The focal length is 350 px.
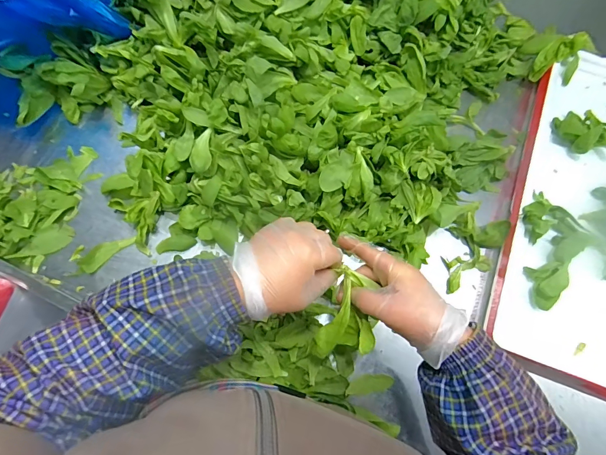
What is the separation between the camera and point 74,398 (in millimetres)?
271

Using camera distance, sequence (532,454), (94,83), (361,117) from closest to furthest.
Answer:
(532,454) → (361,117) → (94,83)

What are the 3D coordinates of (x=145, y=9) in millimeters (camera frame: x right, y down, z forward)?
(-241, -335, 538)

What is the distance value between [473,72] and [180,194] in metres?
0.54

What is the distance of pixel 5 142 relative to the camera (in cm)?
79.5

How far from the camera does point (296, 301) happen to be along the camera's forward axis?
33.1 centimetres

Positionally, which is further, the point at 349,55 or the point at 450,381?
the point at 349,55

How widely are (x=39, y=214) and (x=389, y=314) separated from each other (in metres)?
0.53

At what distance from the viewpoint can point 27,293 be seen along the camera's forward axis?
0.52m

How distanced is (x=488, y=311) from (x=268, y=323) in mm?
315

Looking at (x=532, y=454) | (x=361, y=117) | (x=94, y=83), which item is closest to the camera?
(x=532, y=454)

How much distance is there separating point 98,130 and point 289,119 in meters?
0.34

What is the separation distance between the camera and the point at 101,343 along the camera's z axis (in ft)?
0.94

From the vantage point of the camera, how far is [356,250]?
38.3 cm

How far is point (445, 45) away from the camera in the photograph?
0.58 meters

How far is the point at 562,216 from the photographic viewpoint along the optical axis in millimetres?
514

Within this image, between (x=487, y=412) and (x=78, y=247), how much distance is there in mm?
554

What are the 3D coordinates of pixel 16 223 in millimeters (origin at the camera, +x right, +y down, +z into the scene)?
(-428, -6, 524)

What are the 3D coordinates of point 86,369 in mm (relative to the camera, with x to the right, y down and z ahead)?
(-171, 112, 277)

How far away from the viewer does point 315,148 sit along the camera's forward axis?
511mm

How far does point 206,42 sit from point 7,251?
43.3cm

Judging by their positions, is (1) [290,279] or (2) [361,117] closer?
(1) [290,279]

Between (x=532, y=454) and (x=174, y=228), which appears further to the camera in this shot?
(x=174, y=228)
